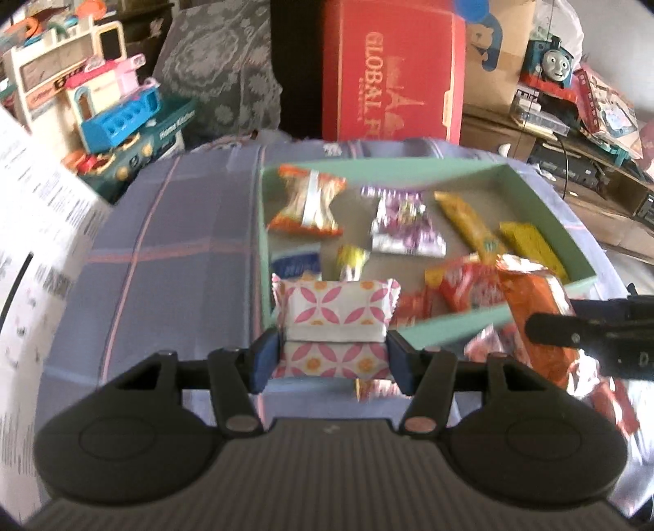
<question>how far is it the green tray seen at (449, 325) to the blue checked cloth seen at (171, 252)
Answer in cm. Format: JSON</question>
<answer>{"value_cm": 31.4}</answer>
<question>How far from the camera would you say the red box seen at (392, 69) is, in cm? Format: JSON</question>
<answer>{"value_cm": 58.0}</answer>
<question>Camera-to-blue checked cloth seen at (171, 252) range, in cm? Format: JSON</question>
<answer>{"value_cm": 33.4}</answer>
